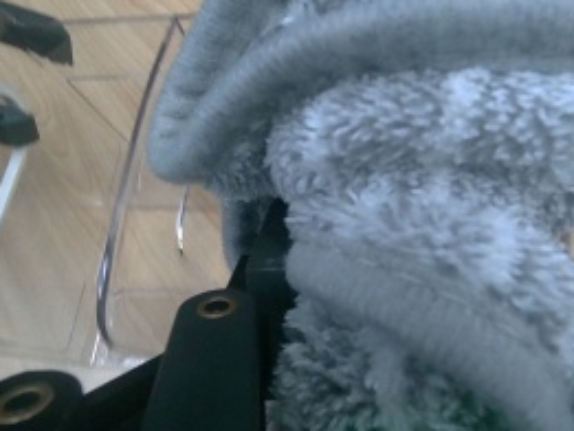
what depth is the bunched cloth near (434,157) at
Tell me briefly.
The bunched cloth near (434,157) sits 62 millimetres from the camera.
what depth is the organizer near (49,210) at
Tell me briefly.
The organizer near (49,210) sits 348 millimetres from the camera.
what depth is point (192,333) at
Tell me briefly.
Point (192,333) sits 72 millimetres from the camera.
what depth is point (203,168) at
Tell me briefly.
Point (203,168) sits 87 millimetres from the camera.
what depth is point (42,111) at
Tell me briefly.
Point (42,111) sits 385 millimetres from the camera.
